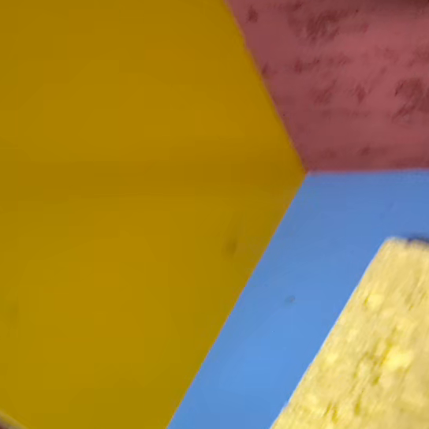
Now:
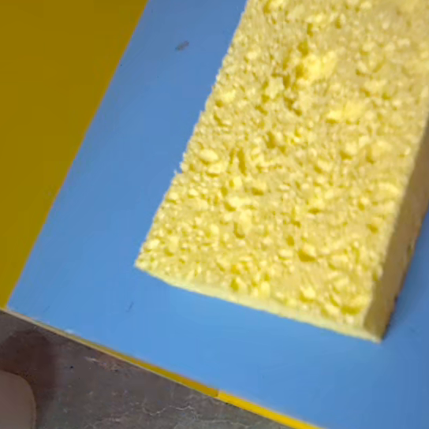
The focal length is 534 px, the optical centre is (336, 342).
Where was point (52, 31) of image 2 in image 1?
[199, 287]
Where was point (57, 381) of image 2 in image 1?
out of view
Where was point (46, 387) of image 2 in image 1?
out of view
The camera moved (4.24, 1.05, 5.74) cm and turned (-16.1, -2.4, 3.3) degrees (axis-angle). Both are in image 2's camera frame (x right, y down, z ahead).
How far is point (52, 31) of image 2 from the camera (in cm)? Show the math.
Match in image 1: (199, 287)
Lens distortion: small, but non-square pixels can throw off triangulation
Estimated depth ≈ 19.3 cm
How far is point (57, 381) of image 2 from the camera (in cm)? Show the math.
Match in image 1: out of view, so can't triangulate
Estimated depth ≈ 39.1 cm
